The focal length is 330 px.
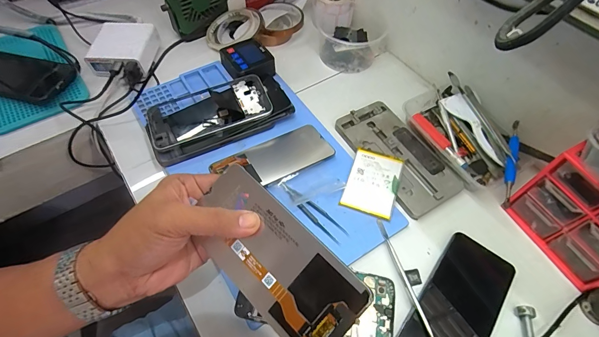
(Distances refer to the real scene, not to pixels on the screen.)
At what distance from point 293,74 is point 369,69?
0.132m

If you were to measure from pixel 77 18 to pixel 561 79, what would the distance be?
0.779 m

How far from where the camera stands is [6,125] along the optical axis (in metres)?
0.470

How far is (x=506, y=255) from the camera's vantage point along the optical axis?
39.5cm

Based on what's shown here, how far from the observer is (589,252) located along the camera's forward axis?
1.175 ft

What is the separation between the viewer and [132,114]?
1.578ft

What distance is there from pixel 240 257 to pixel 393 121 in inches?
12.75

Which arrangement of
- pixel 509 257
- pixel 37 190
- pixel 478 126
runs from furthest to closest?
1. pixel 37 190
2. pixel 478 126
3. pixel 509 257

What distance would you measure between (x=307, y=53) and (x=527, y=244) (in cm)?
43.9

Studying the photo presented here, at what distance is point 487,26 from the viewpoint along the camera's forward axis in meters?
0.439

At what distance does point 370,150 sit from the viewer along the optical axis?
46.1 cm

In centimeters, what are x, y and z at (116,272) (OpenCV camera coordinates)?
(-13.9, 7.9, 25.1)

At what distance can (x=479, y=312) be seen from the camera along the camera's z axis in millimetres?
359

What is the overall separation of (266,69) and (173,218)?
0.334 m

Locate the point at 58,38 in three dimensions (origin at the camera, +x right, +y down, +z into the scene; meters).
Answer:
(-0.457, -0.246, 0.628)

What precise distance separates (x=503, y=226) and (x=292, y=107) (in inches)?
12.45

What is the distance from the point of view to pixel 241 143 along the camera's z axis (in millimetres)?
462

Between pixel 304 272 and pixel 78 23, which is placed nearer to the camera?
pixel 304 272

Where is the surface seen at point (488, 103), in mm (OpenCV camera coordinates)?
(272, -94, 478)

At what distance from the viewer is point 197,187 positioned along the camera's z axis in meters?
0.287

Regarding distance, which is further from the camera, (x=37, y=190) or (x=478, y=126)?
(x=37, y=190)

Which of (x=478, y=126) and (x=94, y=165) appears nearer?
(x=478, y=126)

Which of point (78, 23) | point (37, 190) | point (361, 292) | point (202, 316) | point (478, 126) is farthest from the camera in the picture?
point (78, 23)
